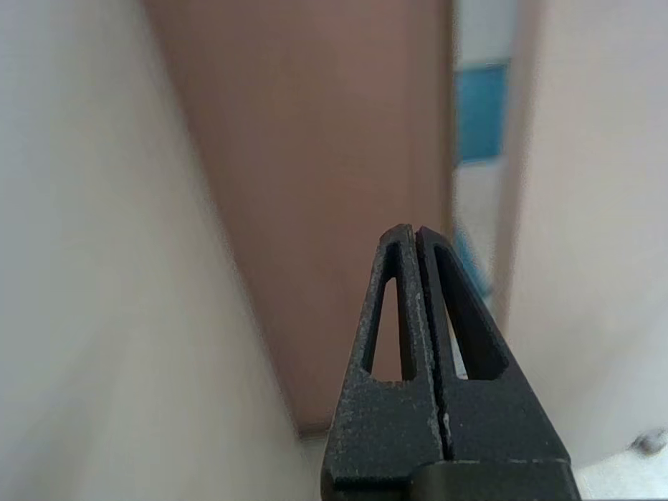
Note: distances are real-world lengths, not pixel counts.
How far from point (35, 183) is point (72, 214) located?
3.6 cm

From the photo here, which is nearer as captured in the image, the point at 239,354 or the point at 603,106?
the point at 603,106

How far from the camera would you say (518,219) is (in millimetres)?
530

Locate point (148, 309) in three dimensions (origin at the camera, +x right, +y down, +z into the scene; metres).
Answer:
(-0.153, 0.049, 0.405)

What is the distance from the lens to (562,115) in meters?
0.462

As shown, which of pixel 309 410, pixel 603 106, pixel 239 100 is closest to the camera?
pixel 603 106

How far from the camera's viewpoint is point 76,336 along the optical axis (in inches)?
11.87

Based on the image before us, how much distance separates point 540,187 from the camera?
507mm

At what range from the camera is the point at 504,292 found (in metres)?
0.600

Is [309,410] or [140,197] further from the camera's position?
[309,410]

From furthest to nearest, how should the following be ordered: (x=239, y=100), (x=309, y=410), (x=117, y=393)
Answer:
(x=309, y=410) > (x=239, y=100) > (x=117, y=393)

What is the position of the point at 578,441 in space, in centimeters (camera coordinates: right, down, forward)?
(46.2, 36.1, 84.2)

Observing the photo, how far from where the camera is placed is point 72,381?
28.8cm

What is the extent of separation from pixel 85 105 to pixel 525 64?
1.268 feet

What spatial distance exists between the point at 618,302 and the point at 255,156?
21.76 inches

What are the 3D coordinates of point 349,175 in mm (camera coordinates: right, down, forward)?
(26, -113, 708)

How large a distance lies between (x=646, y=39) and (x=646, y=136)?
0.355 feet

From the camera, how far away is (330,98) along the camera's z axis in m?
0.642

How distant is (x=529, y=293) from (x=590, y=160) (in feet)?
0.614

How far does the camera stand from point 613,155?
1.629 feet

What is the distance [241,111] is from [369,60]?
182 mm

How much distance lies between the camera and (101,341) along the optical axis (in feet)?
1.073

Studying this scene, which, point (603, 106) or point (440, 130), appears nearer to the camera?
point (603, 106)
